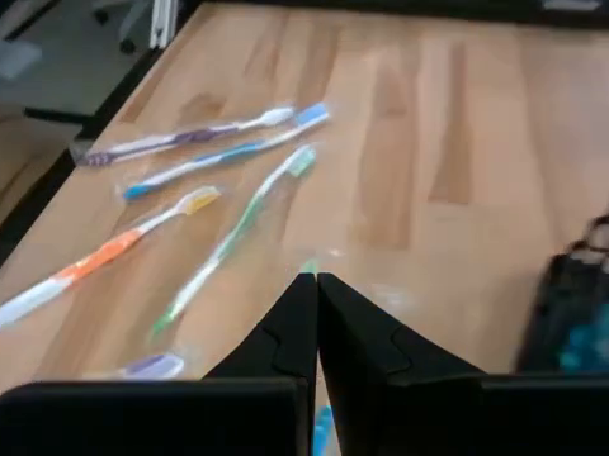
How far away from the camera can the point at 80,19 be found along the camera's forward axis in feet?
6.99

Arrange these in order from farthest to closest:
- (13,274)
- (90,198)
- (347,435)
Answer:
(90,198) → (13,274) → (347,435)

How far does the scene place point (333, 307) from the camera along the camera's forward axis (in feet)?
0.28

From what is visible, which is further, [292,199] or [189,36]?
[189,36]

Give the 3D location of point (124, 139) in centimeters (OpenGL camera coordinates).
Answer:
(-15.5, 7.6, -34.7)

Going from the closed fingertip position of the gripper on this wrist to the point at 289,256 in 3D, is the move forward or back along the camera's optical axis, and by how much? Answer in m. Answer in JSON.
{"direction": "forward", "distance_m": 0.167}

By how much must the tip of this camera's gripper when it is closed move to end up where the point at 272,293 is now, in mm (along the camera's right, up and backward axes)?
(-25, -24, -151)

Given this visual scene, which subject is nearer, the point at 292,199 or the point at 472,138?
the point at 292,199

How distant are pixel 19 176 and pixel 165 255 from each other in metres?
0.16

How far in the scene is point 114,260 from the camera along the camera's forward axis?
10.83 inches

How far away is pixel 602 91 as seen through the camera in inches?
15.02

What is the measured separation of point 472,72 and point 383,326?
395 mm

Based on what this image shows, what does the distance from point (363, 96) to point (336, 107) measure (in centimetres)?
2.9

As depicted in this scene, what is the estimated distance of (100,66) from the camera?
73.57 inches

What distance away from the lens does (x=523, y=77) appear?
1.299 ft

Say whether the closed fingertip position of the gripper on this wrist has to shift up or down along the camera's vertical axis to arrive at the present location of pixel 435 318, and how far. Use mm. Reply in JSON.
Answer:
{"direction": "down", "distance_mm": 37}

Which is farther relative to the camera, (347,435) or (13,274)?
(13,274)

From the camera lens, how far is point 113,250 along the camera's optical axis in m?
0.28

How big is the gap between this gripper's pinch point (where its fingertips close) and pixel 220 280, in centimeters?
16.8

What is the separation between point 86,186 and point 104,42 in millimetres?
2071

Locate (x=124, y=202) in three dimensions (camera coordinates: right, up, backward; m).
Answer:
(-0.136, 0.020, -0.306)

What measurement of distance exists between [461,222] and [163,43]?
14.13 inches

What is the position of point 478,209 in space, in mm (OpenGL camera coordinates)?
(124, 13, -301)

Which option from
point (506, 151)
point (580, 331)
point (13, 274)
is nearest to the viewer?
point (580, 331)

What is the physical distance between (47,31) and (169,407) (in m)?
2.66

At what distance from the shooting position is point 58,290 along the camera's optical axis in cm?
26.1

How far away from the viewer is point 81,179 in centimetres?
32.0
